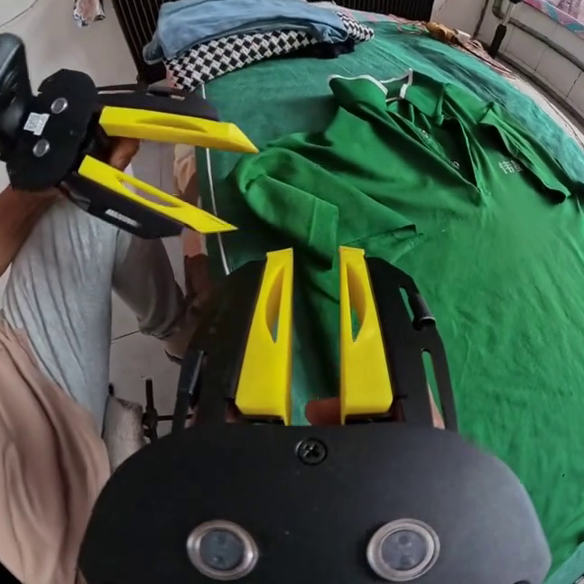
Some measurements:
i need the depth for pixel (333, 320)
(Unit: cm) Round it. Return JSON. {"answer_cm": 22}
Given the green short sleeve shirt at (442, 199) and pixel (275, 42), return the one farther from the camera. Return JSON. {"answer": "pixel (275, 42)"}
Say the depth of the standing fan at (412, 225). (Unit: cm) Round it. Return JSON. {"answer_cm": null}
Estimate the distance from the camera to pixel (443, 134). (Unit: cm) Round it. Return JSON. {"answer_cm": 30}
